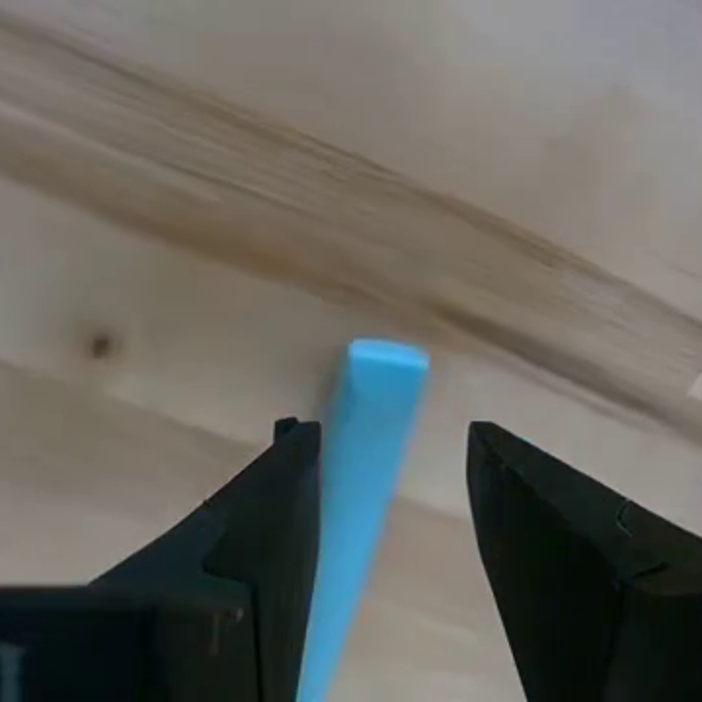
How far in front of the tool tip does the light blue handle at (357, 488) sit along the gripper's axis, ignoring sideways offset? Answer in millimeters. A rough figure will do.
12 mm
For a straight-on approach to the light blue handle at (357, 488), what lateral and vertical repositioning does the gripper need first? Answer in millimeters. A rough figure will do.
9 mm to the left, then 14 mm down
